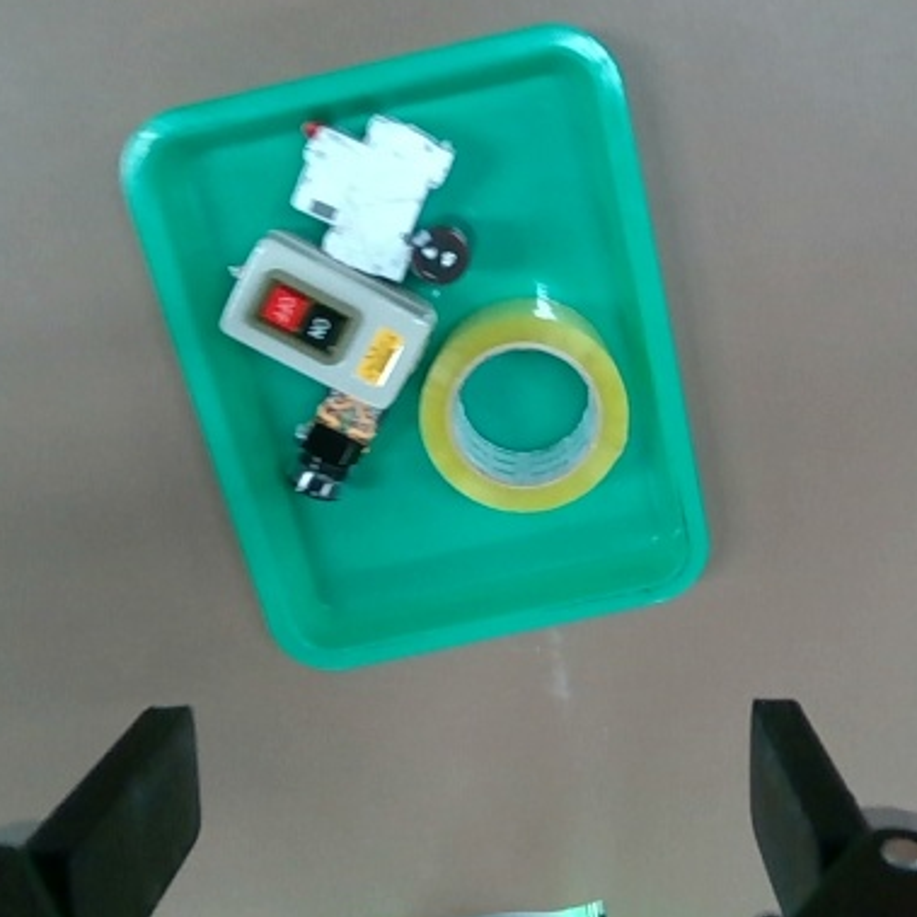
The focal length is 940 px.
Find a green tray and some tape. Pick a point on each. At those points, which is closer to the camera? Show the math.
Green tray: pixel (398, 572), depth ≈ 58.1 cm
Tape: pixel (499, 477), depth ≈ 52.1 cm
Comparison: 52.1 < 58.1
Closer to the camera: tape
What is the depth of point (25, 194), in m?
0.512
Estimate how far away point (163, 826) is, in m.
0.137
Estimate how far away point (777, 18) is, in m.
0.497
